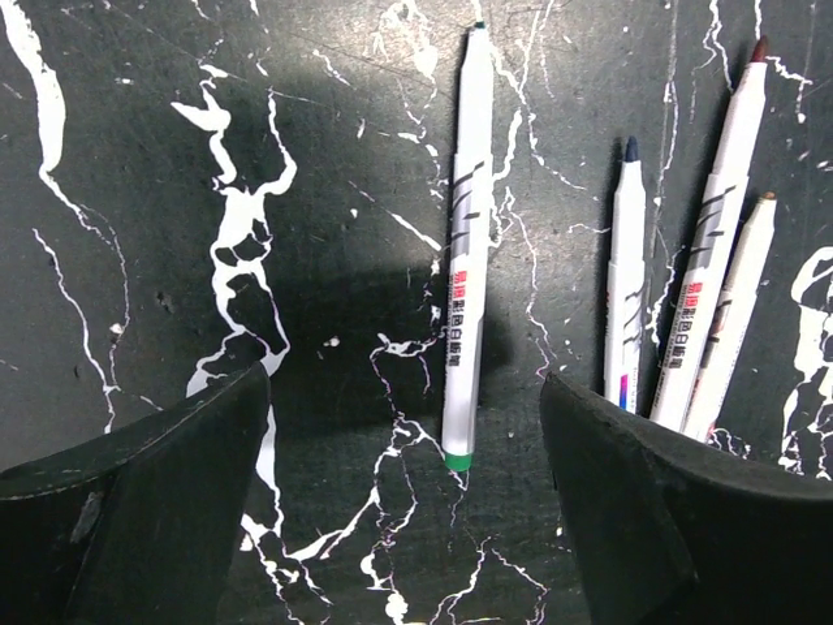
Prompt: How far should the hand move laterally to line up with the green cap @ (458, 462)? [cm] Just the number. Count right as positive.
Response: 1.8

Prompt: Is the red-tipped pen @ (762, 48) within a radius of 6 centimetres around the gripper fingertips?
Response: No

